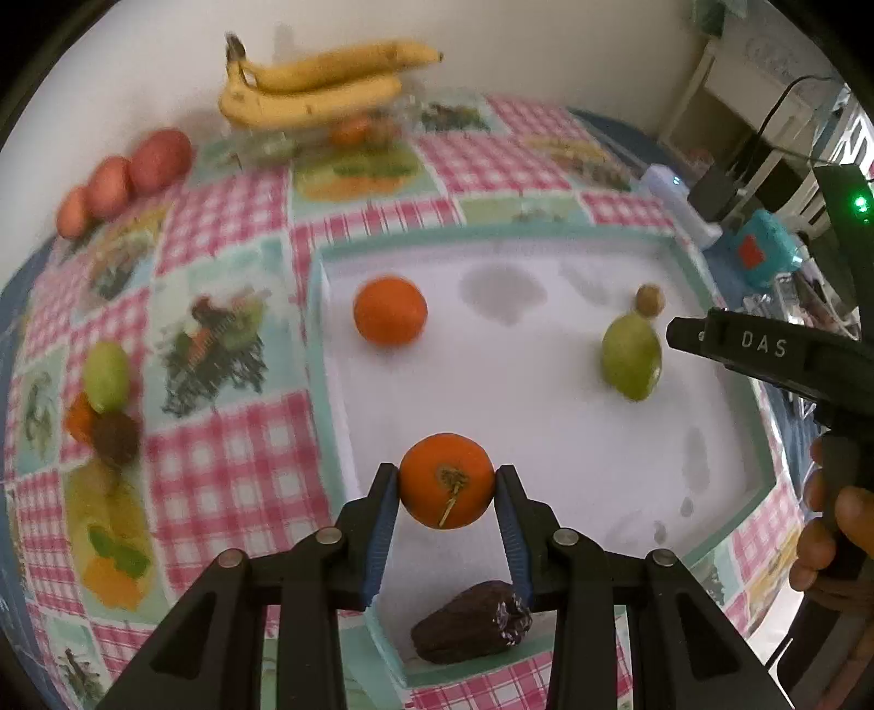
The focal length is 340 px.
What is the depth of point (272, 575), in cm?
6.4
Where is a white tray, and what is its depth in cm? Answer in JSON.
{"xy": [546, 437], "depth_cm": 17.5}
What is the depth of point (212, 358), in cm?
17.1
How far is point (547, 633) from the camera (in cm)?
13.6
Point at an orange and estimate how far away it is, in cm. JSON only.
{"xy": [446, 479], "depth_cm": 10.6}
